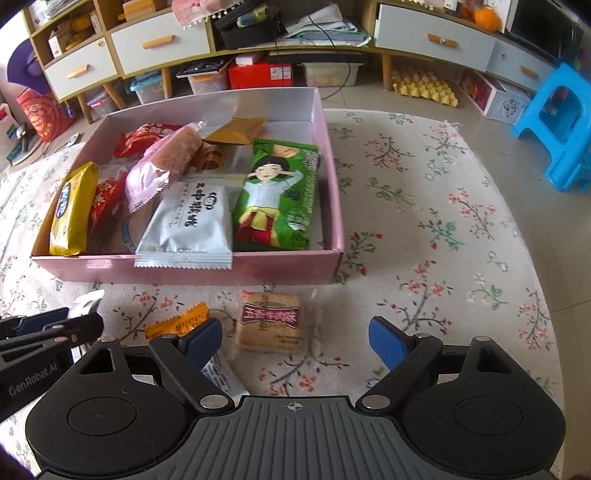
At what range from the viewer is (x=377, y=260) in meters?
0.197

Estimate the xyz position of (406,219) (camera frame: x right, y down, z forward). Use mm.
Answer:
(92, -30, 216)

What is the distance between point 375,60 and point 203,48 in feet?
2.109

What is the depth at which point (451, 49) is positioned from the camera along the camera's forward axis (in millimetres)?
642

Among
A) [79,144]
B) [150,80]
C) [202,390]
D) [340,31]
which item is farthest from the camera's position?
[150,80]

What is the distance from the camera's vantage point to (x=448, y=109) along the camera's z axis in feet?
2.826

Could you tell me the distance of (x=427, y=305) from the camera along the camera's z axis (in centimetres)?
17.9

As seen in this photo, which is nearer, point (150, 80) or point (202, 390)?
point (202, 390)

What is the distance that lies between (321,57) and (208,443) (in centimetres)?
102.5

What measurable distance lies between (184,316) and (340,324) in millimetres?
104

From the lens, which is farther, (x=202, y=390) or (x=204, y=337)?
(x=204, y=337)

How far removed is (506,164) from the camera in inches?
28.74

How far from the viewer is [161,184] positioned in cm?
15.4

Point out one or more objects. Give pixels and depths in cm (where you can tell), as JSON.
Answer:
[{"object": "box", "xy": [221, 274]}, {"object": "blue stool", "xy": [557, 125]}, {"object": "beef-flavour biscuit packet", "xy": [271, 321], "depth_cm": 15.7}, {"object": "orange packet", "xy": [177, 321], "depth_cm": 17.1}]

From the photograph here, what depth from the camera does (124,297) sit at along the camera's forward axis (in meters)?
0.183

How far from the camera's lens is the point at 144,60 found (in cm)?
69.5

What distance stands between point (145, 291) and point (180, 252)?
66mm

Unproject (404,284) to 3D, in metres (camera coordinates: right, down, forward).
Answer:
(0.078, 0.021, 0.187)
